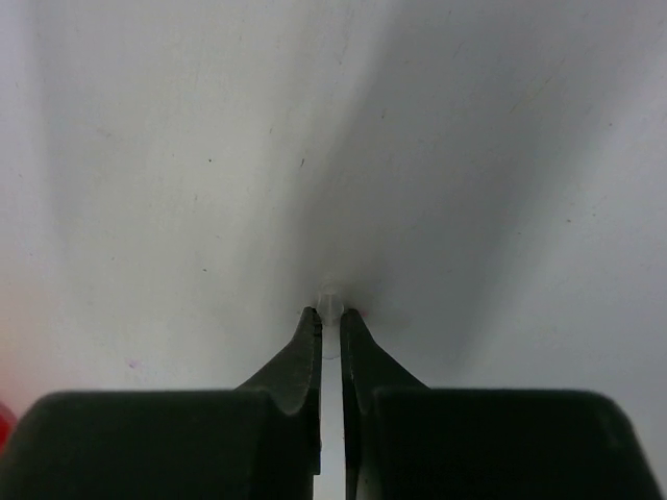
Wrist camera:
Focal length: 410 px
Depth of the spot at pixel <282, 129> from the viewer (centimeters)? A rough figure will do. Answer in JSON.
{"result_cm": 11}
the depth at the spot at pixel <354, 48> (centimeters)? A rough figure will do. Answer in JSON.
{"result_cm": 9}
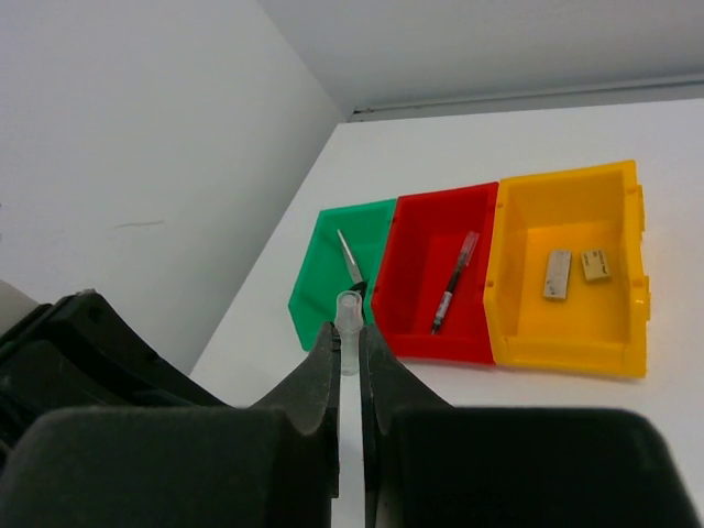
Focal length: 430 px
Depth of the spot at pixel <307, 297> from the viewer (centimeters)? A rough figure will do. Answer in JSON.
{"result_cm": 54}
the depth at the spot at pixel <637, 391> (centimeters)? A rough figure will do. Answer in JSON.
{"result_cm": 35}
